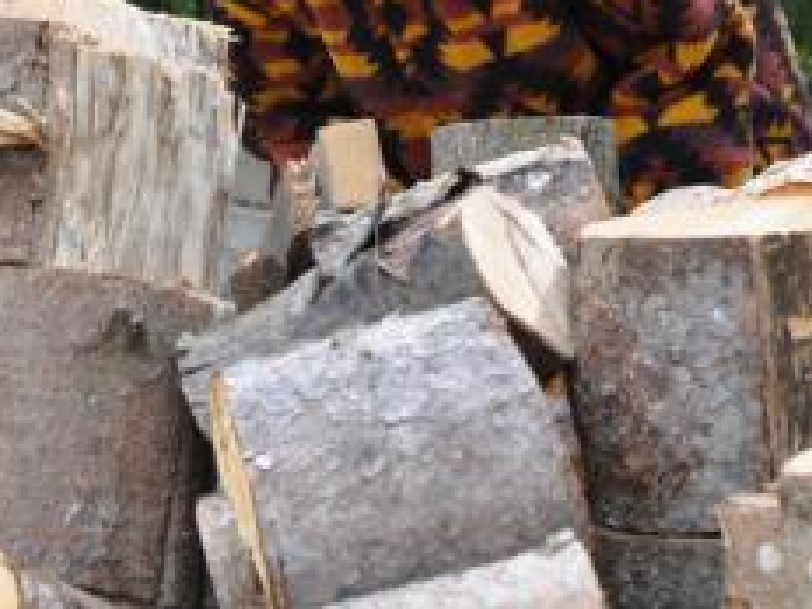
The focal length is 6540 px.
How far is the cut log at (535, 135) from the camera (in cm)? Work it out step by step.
Opposite edges: (434, 132), (617, 161)
Actual size ≈ 26.5 cm
Size in the image = √((617 - 434)² + (161 - 132)²) = 185 px
Distance = focal length × actual size / size in the image = 6540 × 26.5 / 185 = 936.8 cm
